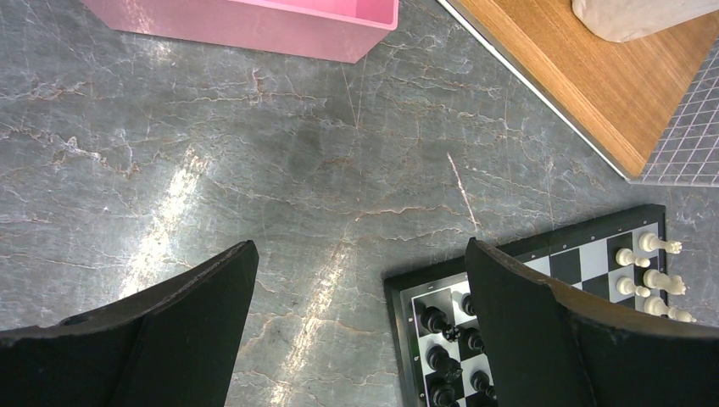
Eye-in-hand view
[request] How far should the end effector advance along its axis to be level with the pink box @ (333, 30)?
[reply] 4 in.
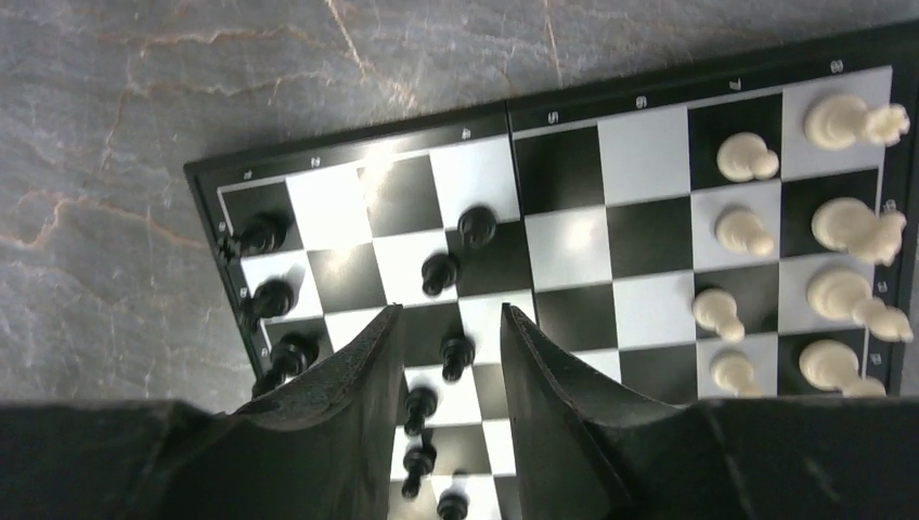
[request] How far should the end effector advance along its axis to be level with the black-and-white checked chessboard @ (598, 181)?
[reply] 2 in.
